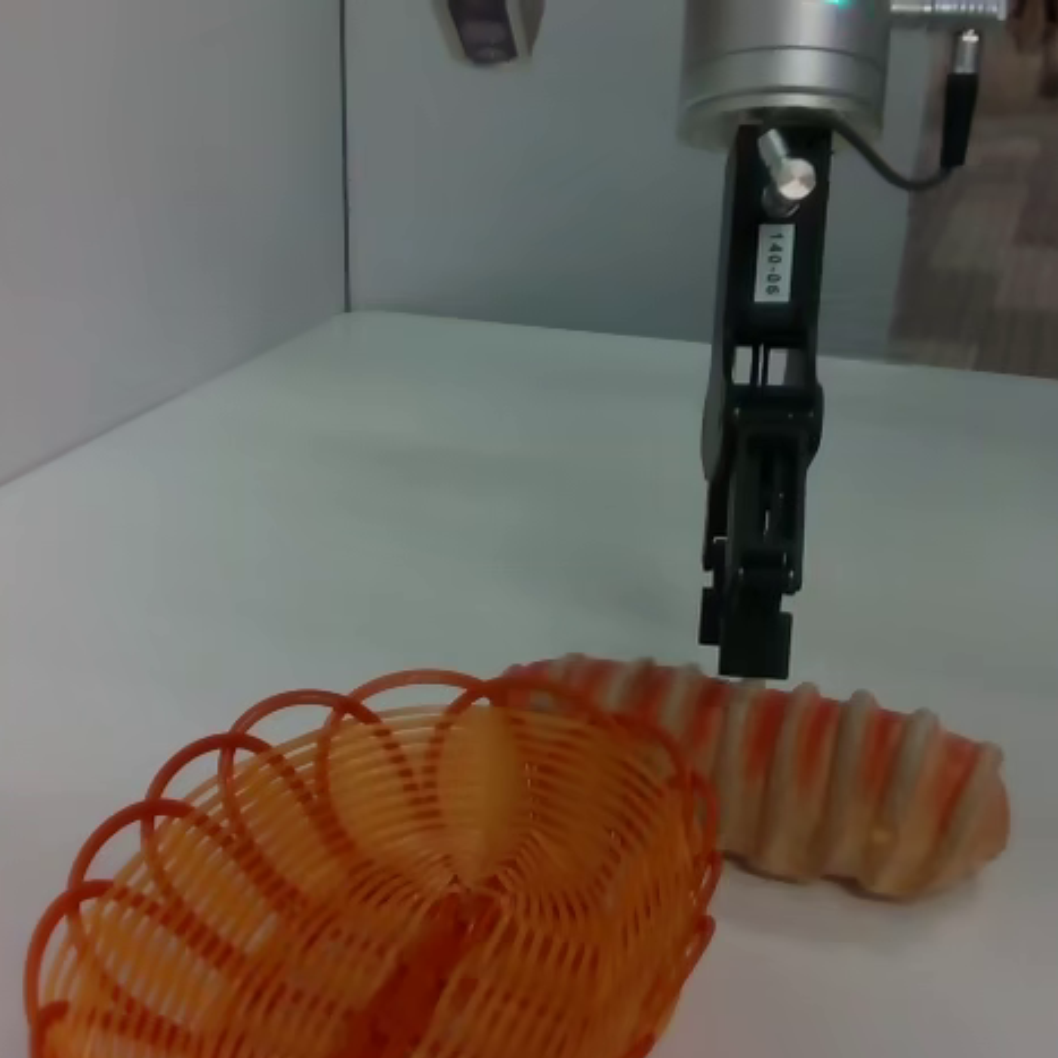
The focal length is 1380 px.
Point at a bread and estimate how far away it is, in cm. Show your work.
Pixel: (816, 764)
Endpoints: (736, 861), (771, 688)
Size in pixels = sqrt((771 - 736)^2 + (861 - 688)^2) = 177 px
True size: about 4.9 cm
Depth = focal length * true size / size in pixels = 1380 * 4.9 / 177 = 38.2 cm
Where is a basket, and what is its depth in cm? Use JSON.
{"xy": [388, 909], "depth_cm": 33.9}
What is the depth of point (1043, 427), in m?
0.691
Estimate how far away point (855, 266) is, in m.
0.812
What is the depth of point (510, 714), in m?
0.369
